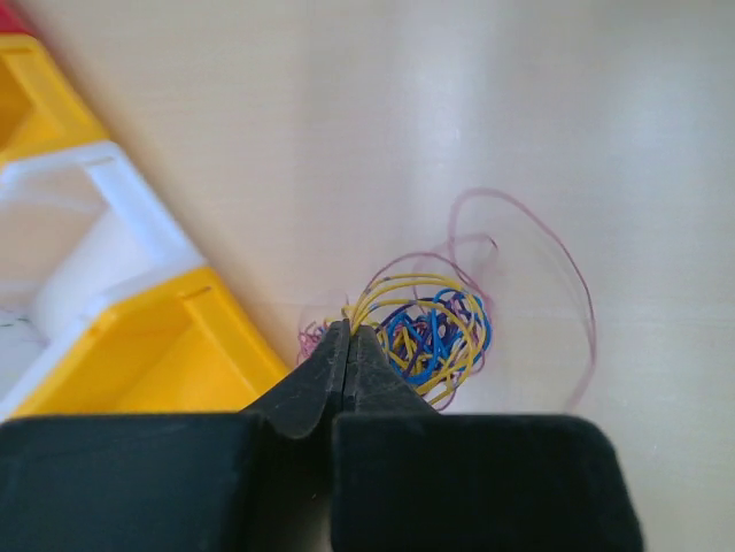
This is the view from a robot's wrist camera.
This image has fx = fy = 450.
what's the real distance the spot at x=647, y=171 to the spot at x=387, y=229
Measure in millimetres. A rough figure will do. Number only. 151
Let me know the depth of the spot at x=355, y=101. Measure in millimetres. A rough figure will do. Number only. 294
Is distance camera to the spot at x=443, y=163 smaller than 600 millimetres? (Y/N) Y.
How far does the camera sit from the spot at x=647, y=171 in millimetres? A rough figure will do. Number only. 246
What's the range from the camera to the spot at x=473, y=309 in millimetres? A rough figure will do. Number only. 265
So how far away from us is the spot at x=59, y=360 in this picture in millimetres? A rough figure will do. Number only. 267
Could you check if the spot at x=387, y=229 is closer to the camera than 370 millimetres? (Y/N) Y.
